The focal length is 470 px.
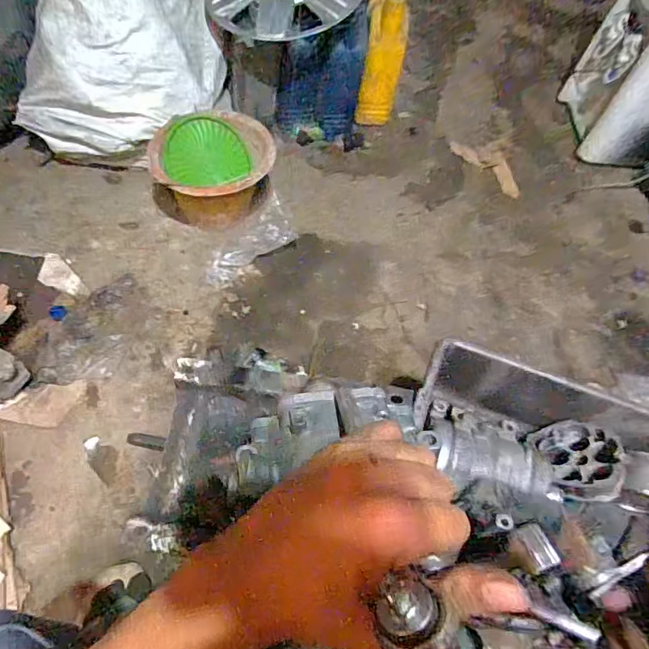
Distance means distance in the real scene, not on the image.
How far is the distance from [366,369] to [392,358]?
0.057 meters

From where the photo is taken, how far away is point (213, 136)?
0.999 meters

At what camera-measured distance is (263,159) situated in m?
1.006

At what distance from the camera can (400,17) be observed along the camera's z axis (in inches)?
45.70

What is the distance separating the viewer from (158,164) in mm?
941

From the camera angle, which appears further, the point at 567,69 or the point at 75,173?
the point at 567,69

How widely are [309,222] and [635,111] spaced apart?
0.788 m

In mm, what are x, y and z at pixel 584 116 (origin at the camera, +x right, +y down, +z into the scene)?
(650, -522, 1352)

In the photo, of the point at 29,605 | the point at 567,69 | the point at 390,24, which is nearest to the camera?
the point at 29,605

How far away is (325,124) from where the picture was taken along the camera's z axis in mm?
1253

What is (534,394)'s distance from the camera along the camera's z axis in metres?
0.686

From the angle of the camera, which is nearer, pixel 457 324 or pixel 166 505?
pixel 166 505

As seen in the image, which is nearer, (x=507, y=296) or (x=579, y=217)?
(x=507, y=296)

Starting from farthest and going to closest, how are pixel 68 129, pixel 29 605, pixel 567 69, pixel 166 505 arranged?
pixel 567 69
pixel 68 129
pixel 29 605
pixel 166 505

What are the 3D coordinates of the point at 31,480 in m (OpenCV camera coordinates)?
(-0.491, 0.262, 0.712)

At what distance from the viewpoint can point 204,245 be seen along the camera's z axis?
101.8 cm

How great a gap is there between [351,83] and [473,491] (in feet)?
3.310

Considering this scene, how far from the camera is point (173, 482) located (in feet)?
1.293

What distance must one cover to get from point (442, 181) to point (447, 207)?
8.2 cm

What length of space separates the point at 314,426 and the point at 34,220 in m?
0.985

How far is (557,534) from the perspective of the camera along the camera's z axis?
560 millimetres

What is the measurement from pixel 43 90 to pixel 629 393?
1346mm

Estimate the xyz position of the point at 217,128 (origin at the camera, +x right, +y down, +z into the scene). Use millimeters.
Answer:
(-232, -410, 1005)
